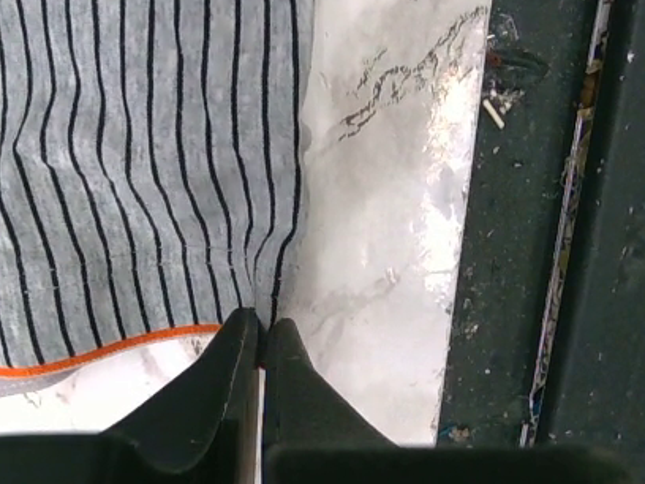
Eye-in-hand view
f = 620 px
depth of the spot at (147,336)
No need to be exact.
=> 161 mm
The spot at (554,405) — depth? No need to be exact.
=> 177 mm
Compute the depth of the spot at (27,332) in camera coordinates. No need to be exact.
=> 158 mm
If I drew a straight line from the spot at (487,340) to the spot at (337,158), how long would it be? No need to be exact.
=> 73 mm
From this vantage point, how far off is the spot at (337,158)? No need to be exact.
=> 149 mm
How far from the camera would you say the spot at (487,340) is? No need to be exact.
=> 181 mm
